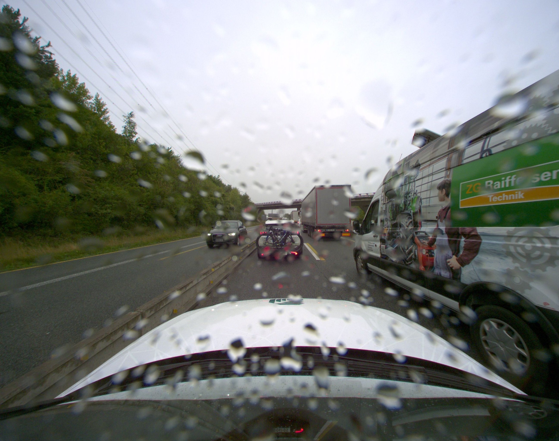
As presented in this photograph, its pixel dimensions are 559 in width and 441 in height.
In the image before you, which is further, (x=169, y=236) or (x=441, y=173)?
(x=169, y=236)

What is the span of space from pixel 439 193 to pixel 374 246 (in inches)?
85.8

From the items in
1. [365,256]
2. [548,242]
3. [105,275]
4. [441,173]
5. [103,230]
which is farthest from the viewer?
[103,230]

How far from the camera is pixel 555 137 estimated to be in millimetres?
1587

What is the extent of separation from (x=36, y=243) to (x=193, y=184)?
2580 centimetres

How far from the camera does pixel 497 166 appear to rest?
2.02 m

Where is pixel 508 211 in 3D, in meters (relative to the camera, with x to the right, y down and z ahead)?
(2.02, -0.07, 1.88)

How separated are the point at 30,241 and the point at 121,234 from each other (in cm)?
575

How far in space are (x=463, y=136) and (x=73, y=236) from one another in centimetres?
1757

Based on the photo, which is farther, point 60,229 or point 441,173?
point 60,229

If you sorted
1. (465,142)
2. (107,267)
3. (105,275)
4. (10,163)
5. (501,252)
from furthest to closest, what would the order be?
(10,163)
(107,267)
(105,275)
(465,142)
(501,252)

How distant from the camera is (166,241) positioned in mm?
16542

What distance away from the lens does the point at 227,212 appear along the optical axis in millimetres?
44225

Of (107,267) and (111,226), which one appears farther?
(111,226)

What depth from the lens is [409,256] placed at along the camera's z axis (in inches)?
134

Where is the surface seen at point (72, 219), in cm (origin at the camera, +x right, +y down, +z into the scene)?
(-1310, -1, 1300)

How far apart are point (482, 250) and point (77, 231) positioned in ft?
60.0

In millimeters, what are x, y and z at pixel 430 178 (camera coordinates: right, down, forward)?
(2066, -565, 2938)

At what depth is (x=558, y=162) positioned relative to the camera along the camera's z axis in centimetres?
156

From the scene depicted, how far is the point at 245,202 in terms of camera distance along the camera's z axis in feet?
244

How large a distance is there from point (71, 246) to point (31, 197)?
3199 mm

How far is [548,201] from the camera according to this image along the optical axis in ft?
5.28

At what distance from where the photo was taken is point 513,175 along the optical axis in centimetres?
186
